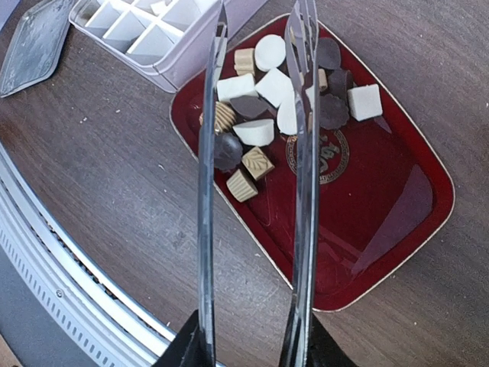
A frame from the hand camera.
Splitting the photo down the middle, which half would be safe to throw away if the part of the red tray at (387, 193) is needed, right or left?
left
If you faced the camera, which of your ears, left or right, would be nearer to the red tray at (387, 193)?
left
